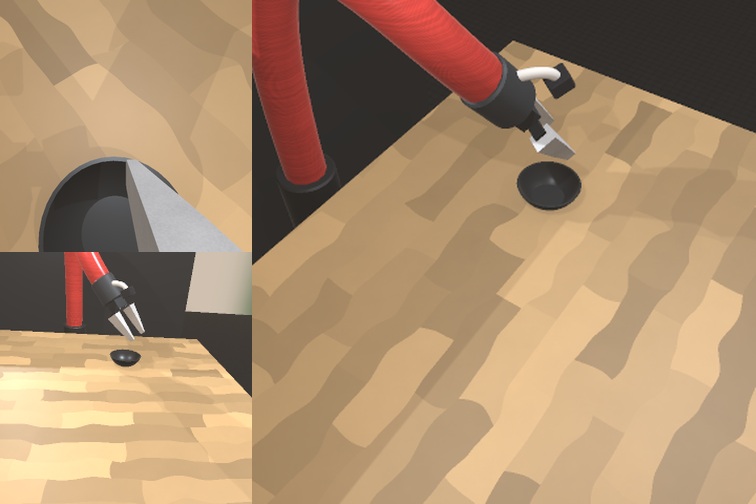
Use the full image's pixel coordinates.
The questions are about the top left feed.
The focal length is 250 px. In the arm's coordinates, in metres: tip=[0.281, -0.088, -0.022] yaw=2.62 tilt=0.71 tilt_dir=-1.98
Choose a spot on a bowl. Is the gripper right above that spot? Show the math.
Bowl: at (91, 213)
Where the gripper would land if lowered straight down: (82, 195)
Error right in the picture ~ 0.005 m
Error up in the picture ~ -0.012 m
Picture right, in the arm's axes = (cos(yaw), sin(yaw)) = (cos(2.62), sin(2.62)) = (-0.867, 0.498)
Picture up, in the arm's axes = (-sin(yaw), cos(yaw)) = (-0.498, -0.867)
Move = error right * picture right + error up * picture up = 0.005 * (-0.867, 0.498) + (-0.012) * (-0.498, -0.867) = (0.002, 0.013) m
New position = tip + move = (0.281, -0.088) + (0.002, 0.013) = (0.283, -0.075) m
Distance to move = sqrt(0.002**2 + 0.013**2) = 0.013 m
Lined up (within 0.02 m)? 0.013 < 0.02, so yes
